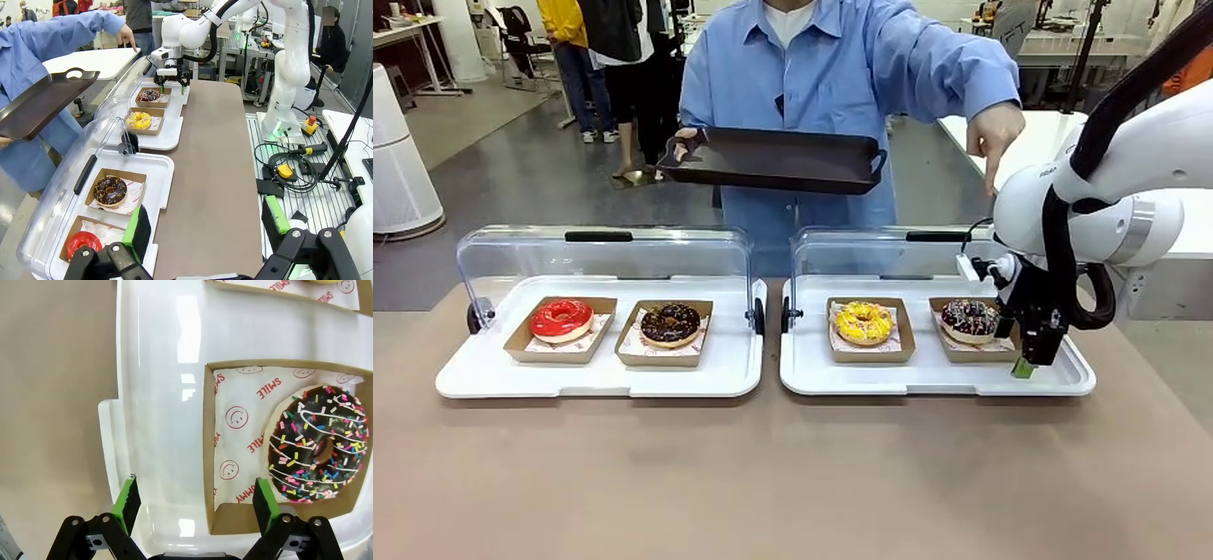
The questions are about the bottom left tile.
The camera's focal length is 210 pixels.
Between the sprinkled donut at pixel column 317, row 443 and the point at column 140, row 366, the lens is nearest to the sprinkled donut at pixel column 317, row 443.
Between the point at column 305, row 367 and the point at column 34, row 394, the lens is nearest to the point at column 305, row 367.
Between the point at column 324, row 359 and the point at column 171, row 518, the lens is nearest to the point at column 324, row 359.
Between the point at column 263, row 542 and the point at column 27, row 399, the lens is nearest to the point at column 263, row 542.
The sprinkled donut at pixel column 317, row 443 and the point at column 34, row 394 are 250 millimeters apart.
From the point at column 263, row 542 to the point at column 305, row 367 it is 128 millimeters.
